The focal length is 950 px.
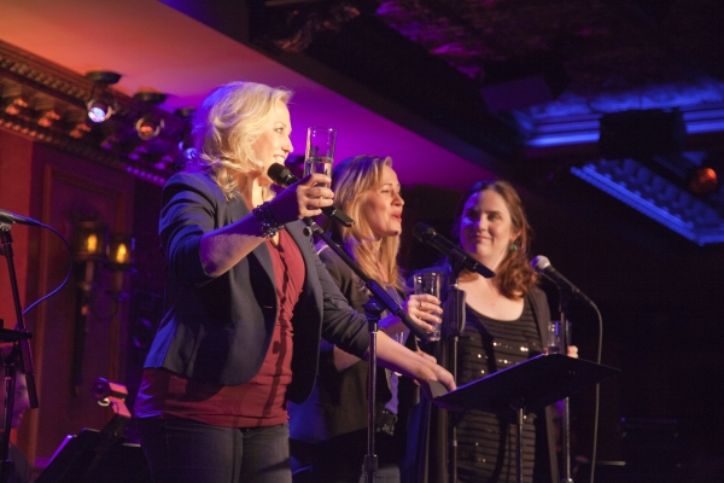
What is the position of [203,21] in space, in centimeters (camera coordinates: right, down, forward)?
(-83, -116, 499)

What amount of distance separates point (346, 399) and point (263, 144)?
3.40 ft

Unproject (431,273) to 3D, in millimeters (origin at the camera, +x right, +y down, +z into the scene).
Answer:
(217, 100, 2971)

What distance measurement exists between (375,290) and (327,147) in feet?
1.50

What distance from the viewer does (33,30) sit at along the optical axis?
517cm

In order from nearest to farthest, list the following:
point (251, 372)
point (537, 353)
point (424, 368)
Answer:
point (251, 372) < point (424, 368) < point (537, 353)

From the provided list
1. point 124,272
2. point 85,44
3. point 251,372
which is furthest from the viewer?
point 124,272

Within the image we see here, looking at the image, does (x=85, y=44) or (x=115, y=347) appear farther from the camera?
(x=115, y=347)

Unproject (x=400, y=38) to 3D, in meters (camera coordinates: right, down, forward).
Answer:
(0.27, -1.44, 6.71)

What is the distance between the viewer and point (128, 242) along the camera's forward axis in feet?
21.3

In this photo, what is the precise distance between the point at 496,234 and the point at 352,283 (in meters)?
1.03

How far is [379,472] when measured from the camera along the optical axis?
316cm

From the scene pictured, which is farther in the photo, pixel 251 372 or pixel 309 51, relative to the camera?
pixel 309 51

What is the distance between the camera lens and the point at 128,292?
6.87m

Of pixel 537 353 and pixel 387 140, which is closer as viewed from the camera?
pixel 537 353

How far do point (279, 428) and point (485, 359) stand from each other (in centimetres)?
145

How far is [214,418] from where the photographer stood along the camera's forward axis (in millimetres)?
2162

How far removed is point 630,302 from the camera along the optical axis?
11.0 m

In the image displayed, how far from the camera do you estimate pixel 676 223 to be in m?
10.7

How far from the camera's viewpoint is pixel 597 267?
11.0 metres

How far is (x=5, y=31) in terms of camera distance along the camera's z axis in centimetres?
515

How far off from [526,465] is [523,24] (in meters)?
3.67

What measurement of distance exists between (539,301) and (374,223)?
899 mm
